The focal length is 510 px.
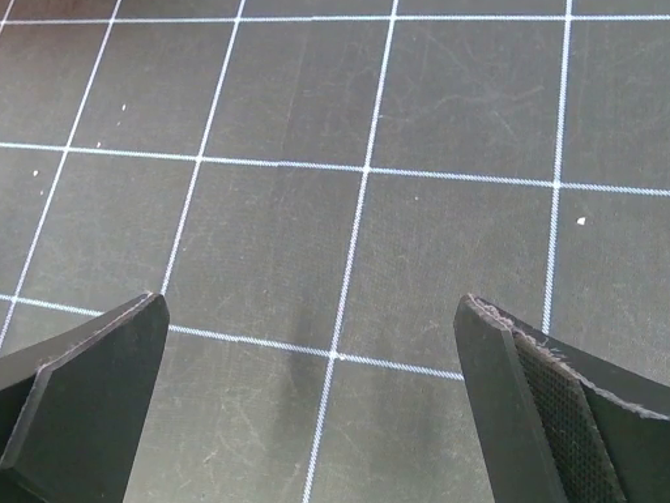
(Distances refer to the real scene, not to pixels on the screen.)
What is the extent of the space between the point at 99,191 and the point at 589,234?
0.973ft

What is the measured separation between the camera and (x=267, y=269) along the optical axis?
29.4 centimetres

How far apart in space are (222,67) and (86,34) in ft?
0.408

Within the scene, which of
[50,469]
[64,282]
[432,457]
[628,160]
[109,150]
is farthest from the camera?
[109,150]

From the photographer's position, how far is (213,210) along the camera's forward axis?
31.2 cm

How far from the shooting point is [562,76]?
0.294m

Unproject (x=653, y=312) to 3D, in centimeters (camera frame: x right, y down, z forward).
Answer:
(15.3, 3.0, 24.9)

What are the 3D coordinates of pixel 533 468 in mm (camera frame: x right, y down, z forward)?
(39, 42, 100)

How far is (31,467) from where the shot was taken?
7.8cm

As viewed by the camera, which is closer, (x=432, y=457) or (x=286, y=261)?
(x=432, y=457)

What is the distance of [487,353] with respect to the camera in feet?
0.417

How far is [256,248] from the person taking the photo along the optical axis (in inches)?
11.78

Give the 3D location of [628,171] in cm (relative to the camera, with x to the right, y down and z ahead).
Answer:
(15.4, -4.2, 27.1)

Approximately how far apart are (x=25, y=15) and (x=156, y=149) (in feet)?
0.625

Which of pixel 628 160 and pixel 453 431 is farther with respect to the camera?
pixel 628 160

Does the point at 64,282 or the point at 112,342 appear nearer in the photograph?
the point at 112,342

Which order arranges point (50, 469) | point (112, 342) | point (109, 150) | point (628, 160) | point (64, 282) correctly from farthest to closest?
point (109, 150), point (64, 282), point (628, 160), point (112, 342), point (50, 469)

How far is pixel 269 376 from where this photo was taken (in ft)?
0.904

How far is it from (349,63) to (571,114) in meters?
0.135

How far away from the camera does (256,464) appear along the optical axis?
263mm

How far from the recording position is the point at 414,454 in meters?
0.251

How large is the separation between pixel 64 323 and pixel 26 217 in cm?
8.5
